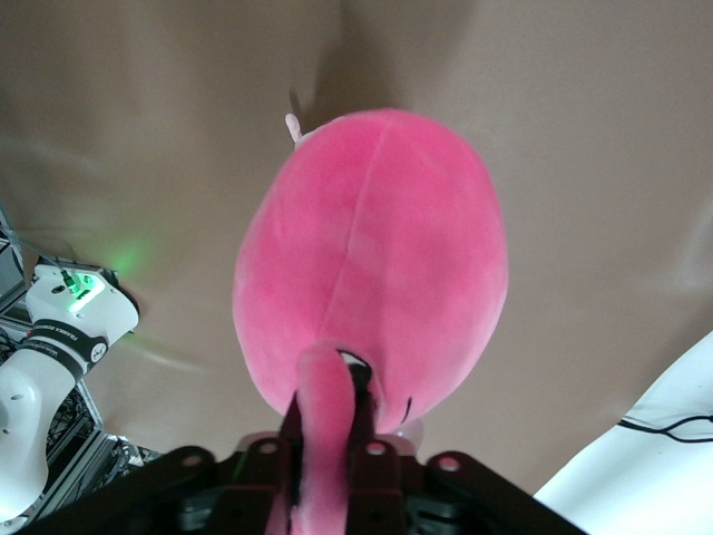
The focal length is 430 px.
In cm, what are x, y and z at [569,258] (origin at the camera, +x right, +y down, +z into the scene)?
(29.1, -2.0, 59.5)

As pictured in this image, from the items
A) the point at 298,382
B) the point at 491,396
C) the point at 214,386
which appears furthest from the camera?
the point at 214,386

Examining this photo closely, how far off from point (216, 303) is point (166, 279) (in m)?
0.103

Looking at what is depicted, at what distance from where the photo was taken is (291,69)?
1.664 ft

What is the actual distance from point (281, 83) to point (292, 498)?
49.8 cm

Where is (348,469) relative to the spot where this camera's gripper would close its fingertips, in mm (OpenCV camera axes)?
(7, -3, -36)

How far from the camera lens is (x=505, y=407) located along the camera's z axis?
840mm

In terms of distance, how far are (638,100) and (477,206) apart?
14.87 inches

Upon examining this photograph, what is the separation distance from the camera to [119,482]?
0.342ft

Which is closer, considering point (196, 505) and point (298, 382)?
point (196, 505)

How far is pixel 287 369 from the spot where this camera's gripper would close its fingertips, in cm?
3.0

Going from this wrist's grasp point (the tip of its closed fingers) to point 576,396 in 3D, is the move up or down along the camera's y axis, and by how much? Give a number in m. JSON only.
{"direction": "down", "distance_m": 0.162}

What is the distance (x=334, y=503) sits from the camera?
12.6 centimetres

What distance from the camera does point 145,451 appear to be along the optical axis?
141.2 centimetres

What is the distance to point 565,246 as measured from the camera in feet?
1.924

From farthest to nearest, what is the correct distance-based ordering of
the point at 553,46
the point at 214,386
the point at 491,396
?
the point at 214,386, the point at 491,396, the point at 553,46

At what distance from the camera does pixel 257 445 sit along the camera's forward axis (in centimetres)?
12.1

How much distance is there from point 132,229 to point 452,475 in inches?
30.50

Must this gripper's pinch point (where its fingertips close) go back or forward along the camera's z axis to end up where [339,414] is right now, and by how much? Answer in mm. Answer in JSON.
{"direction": "back", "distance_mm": 29}

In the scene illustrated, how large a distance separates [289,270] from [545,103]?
41.7 cm

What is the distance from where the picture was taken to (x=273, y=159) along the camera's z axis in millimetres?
593

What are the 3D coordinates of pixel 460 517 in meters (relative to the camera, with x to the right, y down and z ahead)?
(0.025, 0.060, 0.104)

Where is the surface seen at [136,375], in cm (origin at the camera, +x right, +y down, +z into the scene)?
(-56.4, 26.0, 108.5)

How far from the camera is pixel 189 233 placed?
2.372ft

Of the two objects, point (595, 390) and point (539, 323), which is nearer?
point (539, 323)

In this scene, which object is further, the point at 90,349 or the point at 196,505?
the point at 90,349

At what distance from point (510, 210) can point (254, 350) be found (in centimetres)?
47.2
